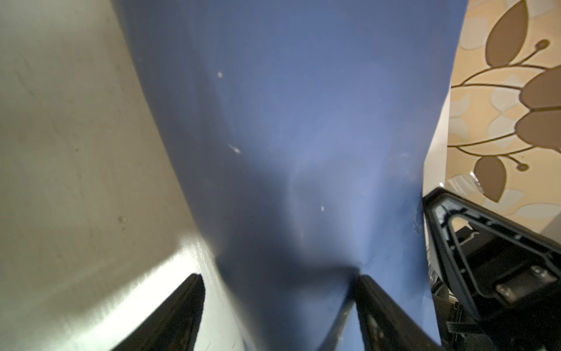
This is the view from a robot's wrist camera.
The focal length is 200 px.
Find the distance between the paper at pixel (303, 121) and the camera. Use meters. About 0.051 meters.
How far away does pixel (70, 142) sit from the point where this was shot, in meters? About 0.080 meters.
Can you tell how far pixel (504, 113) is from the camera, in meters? About 0.439 meters.
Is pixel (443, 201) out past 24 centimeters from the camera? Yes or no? No.
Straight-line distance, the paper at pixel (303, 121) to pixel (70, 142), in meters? About 0.096 meters.
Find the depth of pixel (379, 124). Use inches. About 2.4 inches.
